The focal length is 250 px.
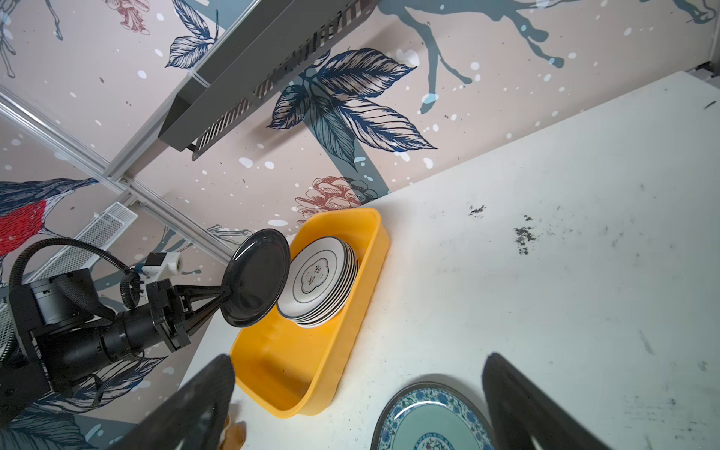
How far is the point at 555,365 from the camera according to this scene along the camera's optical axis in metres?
0.273

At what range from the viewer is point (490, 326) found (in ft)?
1.084

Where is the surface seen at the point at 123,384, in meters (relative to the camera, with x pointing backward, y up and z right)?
(-0.610, -0.370, -0.571)

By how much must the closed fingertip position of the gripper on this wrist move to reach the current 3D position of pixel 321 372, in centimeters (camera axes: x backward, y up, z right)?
(-25.5, -14.6, -5.1)

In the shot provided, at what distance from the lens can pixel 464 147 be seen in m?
0.543

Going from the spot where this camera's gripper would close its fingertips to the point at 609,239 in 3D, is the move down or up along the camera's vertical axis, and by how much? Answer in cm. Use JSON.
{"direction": "up", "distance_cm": 2.9}

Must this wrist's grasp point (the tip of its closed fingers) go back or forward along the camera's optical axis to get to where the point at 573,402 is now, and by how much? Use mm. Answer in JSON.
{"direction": "forward", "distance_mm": 155}

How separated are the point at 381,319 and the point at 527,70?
1.557 ft

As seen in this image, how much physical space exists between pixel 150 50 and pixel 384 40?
1.490 ft

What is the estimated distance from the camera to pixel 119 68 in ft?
1.700

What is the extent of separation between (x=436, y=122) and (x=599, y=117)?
26.4 centimetres

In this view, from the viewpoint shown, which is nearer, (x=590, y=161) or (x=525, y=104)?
(x=590, y=161)

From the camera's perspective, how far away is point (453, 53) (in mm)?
437

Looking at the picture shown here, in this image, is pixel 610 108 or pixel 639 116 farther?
pixel 610 108

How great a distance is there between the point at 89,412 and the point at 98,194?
1.595 ft

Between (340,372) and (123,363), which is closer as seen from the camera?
(340,372)

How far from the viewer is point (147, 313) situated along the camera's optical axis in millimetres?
350

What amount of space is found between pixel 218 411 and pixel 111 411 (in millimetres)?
804

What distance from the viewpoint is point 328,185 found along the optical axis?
66.2 centimetres

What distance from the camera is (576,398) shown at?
9.84 inches

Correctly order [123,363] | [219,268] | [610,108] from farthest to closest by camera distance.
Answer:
[219,268], [123,363], [610,108]

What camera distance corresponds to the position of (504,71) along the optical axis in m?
0.443

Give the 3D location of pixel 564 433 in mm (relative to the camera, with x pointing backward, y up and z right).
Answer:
(-60, -48, 49)

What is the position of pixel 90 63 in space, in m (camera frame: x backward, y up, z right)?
(-0.517, 0.302, -0.551)

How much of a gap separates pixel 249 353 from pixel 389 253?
335 millimetres

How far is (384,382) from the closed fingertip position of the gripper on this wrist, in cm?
31.9

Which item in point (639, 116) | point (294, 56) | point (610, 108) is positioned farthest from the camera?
point (610, 108)
